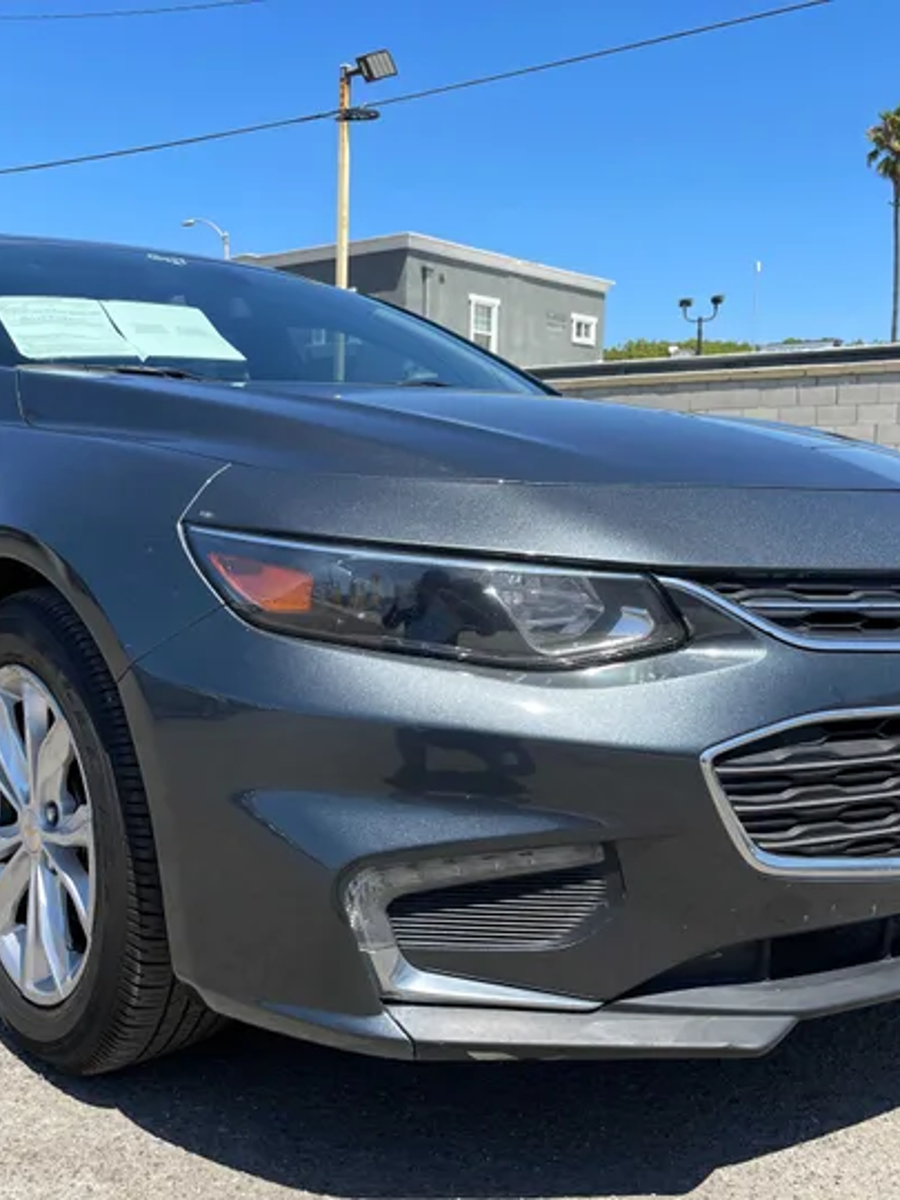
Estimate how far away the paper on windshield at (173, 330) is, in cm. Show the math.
Endpoints: (101, 302), (245, 359)
Real span ≈ 35.7 cm
Span in the image = √((245 - 101)² + (359 - 302)²) = 155 px
Focal length ≈ 1310 px
Depth = focal length × real span / span in the image = 1310 × 35.7 / 155 = 301.7 cm
